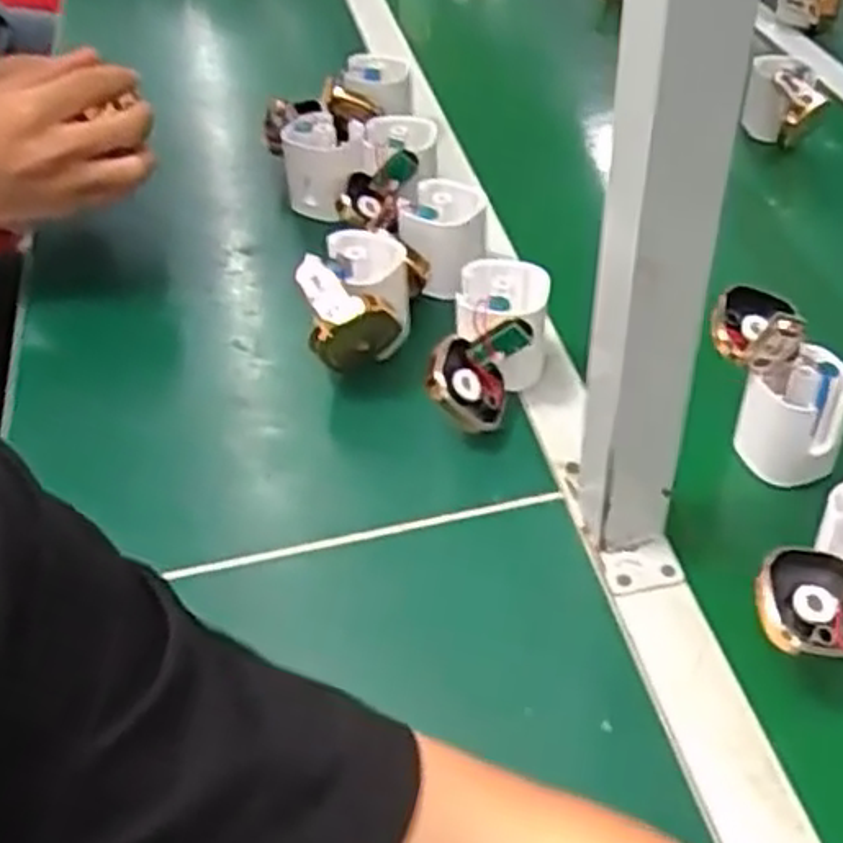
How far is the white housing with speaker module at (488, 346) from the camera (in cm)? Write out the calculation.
Opposite edges: (526, 261), (464, 430)
True size ~ 10.9 cm
Size in the image = sqrt((526 - 464)**2 + (430 - 261)**2) = 180 px
Focal length ~ 1010 px
Depth = focal length * true size / size in the image = 1010 * 10.9 / 180 = 61.2 cm
